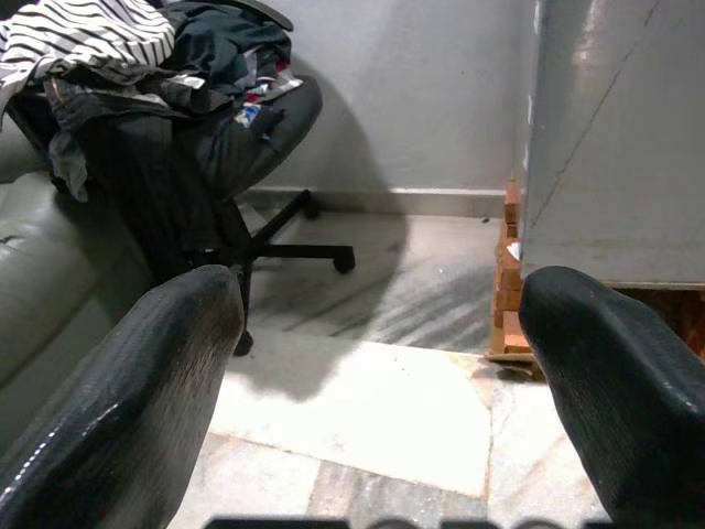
> Quick one: the surface at (476,315) nearer the lens than the silver fridge at (618,131)? True or false?
false
> Quick one: the surface at (186,321) nearer the lens than the surface at (364,433)? True or false?
true
> Quick one: the surface at (448,18) nearer the lens than the black swivel chair at (221,142)? True or false?
false
> Quick one: the surface at (241,420) nearer the lens than the surface at (62,140)? True or false?
false
> What's the straight distance from the silver fridge at (618,131) over to the black swivel chair at (221,142)? Roughly is fine.
approximately 646 millimeters
> Say the depth of the surface at (446,42). Roughly is fine.
approximately 1027 millimeters
